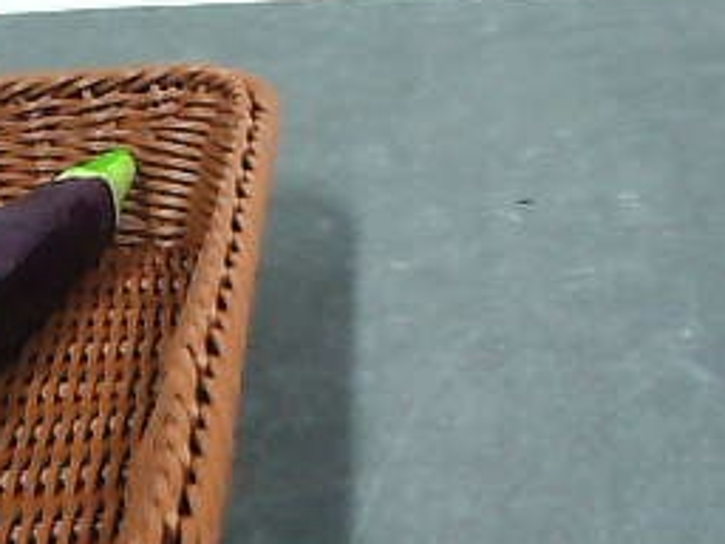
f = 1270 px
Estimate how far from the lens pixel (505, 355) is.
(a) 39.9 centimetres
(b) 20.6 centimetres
a
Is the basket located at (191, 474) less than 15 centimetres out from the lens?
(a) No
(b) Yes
a
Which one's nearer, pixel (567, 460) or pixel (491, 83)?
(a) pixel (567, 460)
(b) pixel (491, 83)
a
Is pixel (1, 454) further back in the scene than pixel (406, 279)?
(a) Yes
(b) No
b
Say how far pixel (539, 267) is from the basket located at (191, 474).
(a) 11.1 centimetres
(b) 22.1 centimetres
b
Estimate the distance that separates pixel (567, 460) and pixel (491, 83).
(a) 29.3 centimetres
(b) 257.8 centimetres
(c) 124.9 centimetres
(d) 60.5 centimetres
a
